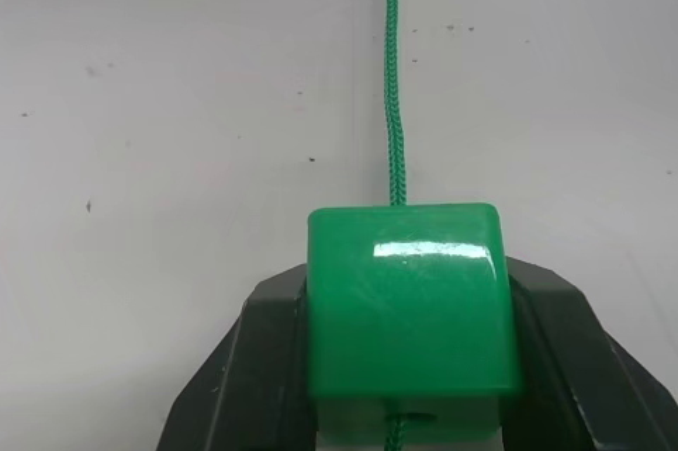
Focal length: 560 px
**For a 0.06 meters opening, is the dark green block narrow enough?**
Yep.

